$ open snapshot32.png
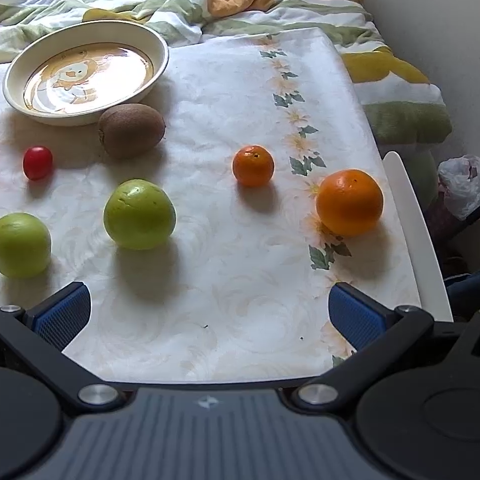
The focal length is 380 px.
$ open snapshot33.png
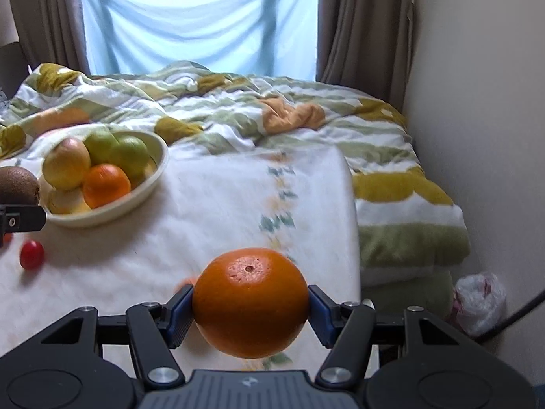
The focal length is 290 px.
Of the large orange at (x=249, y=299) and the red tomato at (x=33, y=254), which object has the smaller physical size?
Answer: red tomato
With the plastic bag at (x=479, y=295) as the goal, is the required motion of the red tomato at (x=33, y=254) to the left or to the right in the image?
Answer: right
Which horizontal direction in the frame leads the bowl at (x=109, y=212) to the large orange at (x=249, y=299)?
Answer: right
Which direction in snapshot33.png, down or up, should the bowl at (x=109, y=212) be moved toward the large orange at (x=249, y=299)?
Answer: down
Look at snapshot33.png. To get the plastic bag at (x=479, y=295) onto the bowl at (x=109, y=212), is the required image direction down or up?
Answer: up
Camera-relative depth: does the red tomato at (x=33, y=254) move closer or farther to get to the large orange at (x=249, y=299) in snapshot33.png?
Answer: closer
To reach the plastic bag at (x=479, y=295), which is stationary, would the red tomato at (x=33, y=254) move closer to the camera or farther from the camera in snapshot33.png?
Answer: farther
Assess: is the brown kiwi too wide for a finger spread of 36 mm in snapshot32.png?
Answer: yes
